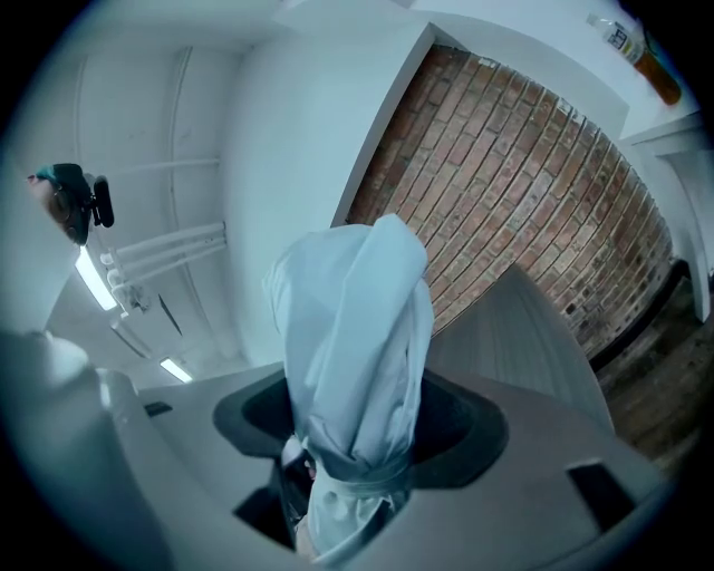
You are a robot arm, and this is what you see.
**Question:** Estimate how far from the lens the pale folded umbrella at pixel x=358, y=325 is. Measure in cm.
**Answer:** 6.8 centimetres

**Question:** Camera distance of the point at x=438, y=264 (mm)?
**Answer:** 655 millimetres

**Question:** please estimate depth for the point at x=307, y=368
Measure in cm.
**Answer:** 6.8 centimetres

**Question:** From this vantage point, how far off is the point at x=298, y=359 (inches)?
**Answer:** 2.7 inches

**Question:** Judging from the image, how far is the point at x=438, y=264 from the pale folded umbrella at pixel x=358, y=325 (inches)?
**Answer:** 26.9 inches

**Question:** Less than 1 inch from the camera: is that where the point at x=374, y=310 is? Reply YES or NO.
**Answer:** NO

